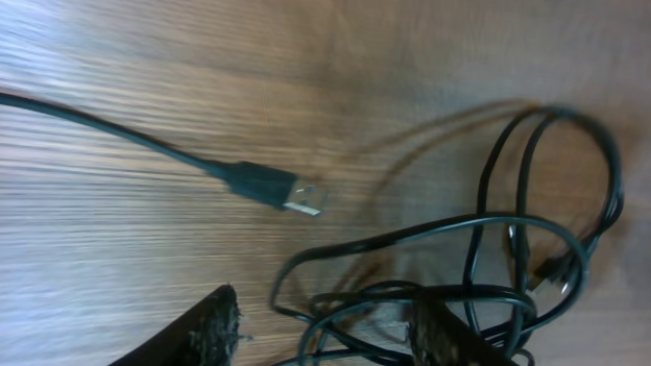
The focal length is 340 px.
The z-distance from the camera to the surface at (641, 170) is 228 mm.
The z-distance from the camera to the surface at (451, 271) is 207 mm.
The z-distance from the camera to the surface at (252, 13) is 136 mm.
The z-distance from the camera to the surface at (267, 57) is 142 mm.
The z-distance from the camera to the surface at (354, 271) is 187 mm.
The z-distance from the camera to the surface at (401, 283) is 199 mm.
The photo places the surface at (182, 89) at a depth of 137 mm.
